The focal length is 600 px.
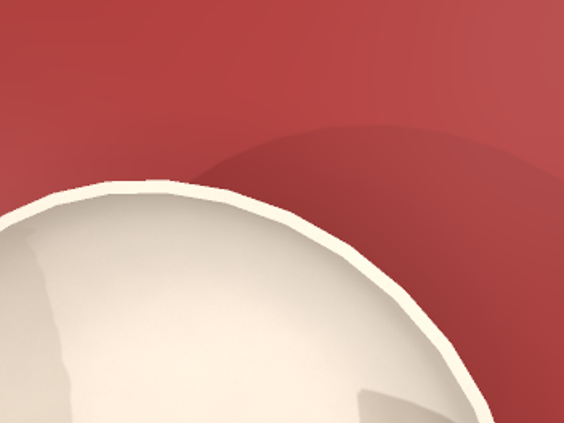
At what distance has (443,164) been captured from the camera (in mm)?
171

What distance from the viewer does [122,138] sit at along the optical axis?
18.6 centimetres

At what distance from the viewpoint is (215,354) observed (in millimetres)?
184

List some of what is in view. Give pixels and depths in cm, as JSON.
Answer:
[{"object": "bowl", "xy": [188, 378], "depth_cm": 18.6}]

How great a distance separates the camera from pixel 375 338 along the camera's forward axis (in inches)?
6.30

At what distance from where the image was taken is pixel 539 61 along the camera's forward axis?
0.540ft

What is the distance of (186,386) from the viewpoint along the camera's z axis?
0.186m

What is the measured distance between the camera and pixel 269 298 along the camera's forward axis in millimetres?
174

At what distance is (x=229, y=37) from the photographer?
0.177 metres

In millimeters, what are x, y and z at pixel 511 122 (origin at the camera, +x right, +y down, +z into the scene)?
(61, -24, 167)
